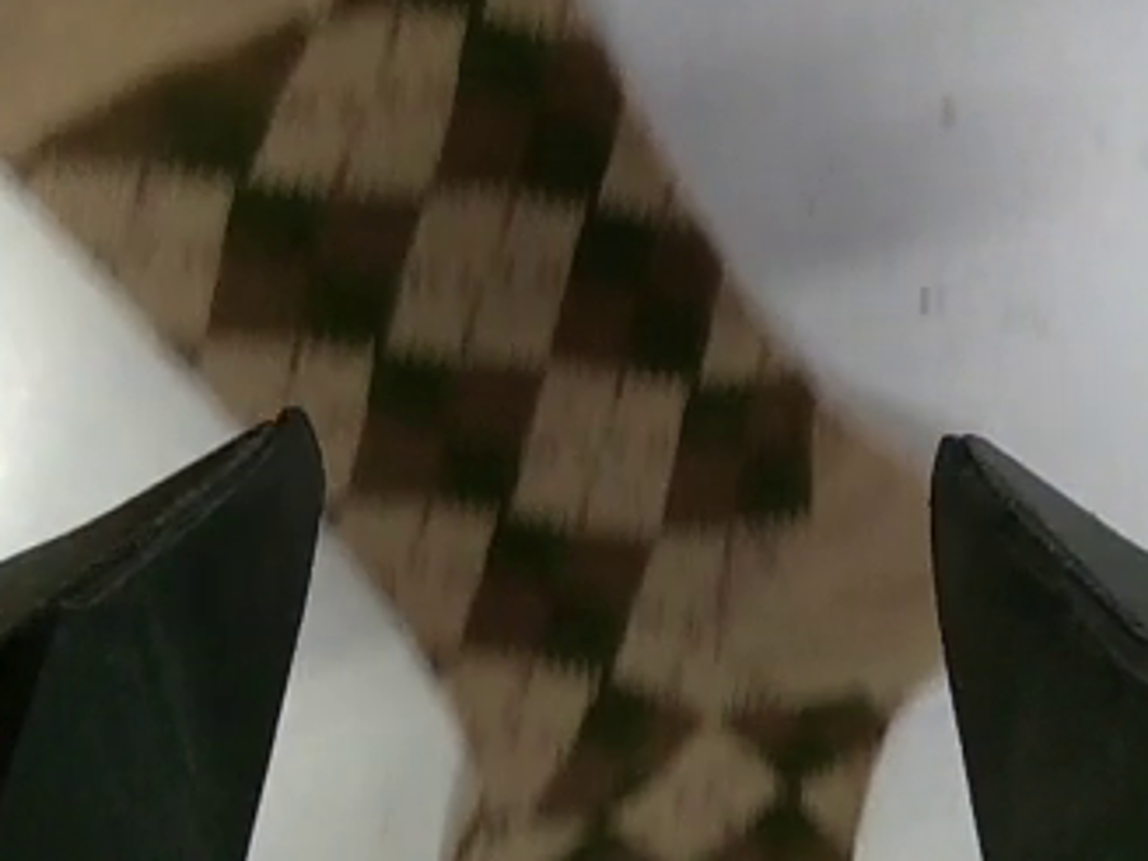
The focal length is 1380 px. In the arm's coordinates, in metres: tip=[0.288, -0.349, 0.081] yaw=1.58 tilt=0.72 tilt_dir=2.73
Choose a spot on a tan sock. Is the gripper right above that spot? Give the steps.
Tan sock: at (257, 26)
Spot straight below the gripper: (496, 313)
Offset right in the picture ≈ -0.033 m
Offset up in the picture ≈ 0.043 m
Picture right, in the arm's axes = (cos(yaw), sin(yaw)) = (cos(1.58), sin(1.58)) = (-0.009, 1.000)
Picture up, in the arm's axes = (-sin(yaw), cos(yaw)) = (-1.000, -0.009)
Move = offset right × picture right + offset up × picture up = -0.033 × (-0.009, 1.000) + 0.043 × (-1.000, -0.009) = (-0.043, -0.033) m
Target = tip + move = (0.288, -0.349) + (-0.043, -0.033) = (0.245, -0.382) m
Length of the move = √((-0.043)² + (-0.033)²) = 0.054 m
Lined up (within 0.02 m)? 0.054 ≥ 0.02, so no
